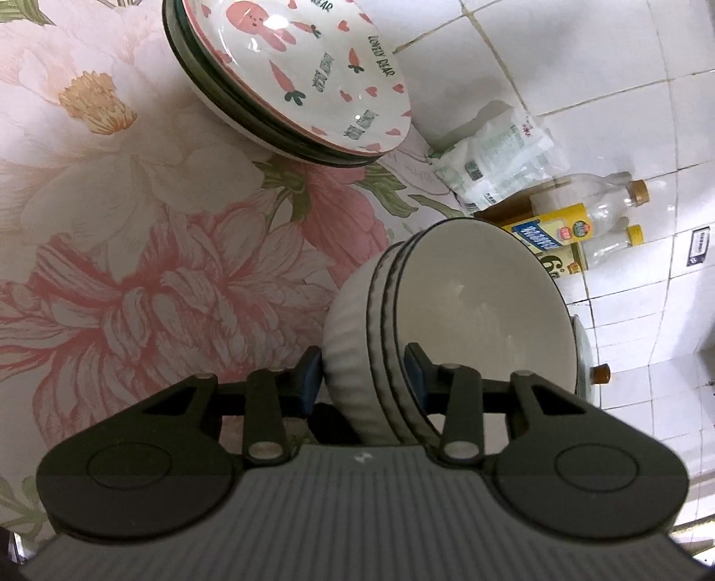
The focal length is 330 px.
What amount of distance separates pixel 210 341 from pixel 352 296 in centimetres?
6.9

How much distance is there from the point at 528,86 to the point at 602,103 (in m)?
0.099

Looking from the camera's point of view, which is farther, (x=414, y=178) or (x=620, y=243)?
(x=620, y=243)

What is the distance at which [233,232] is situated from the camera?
0.536 ft

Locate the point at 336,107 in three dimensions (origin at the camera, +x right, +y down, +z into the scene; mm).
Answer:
(-17, -120, 214)

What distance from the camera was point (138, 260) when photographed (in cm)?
12.2

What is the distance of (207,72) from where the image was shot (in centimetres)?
11.7

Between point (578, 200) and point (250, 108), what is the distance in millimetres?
410

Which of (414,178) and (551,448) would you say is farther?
(414,178)

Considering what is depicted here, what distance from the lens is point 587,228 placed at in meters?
0.371

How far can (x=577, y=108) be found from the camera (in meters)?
0.296

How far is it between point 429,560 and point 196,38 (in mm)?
183

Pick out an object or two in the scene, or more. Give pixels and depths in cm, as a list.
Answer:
- tiled wall (581, 54): 23.8 cm
- pink rabbit plate (304, 67): 19.7 cm

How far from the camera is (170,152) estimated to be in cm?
14.1

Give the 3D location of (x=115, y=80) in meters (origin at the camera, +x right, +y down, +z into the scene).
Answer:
(-0.128, -0.103, 0.115)

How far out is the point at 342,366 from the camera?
12.5cm

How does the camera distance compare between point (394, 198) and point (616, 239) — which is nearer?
point (394, 198)

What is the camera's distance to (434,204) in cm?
35.3
